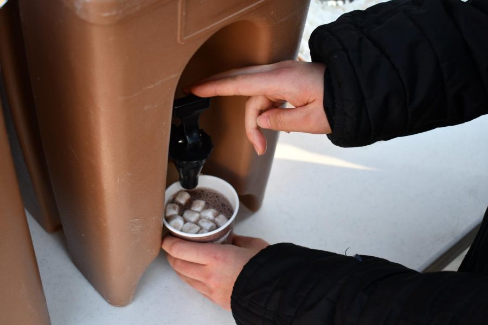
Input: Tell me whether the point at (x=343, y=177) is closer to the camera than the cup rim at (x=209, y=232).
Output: no
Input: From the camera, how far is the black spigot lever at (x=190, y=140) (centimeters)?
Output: ~88.8 cm
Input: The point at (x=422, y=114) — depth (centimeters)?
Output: ~85.7 cm
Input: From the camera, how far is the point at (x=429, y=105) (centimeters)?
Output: ~85.1 cm
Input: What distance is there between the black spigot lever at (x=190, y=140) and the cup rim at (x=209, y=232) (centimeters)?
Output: ~10.8 cm
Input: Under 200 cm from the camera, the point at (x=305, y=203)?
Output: yes
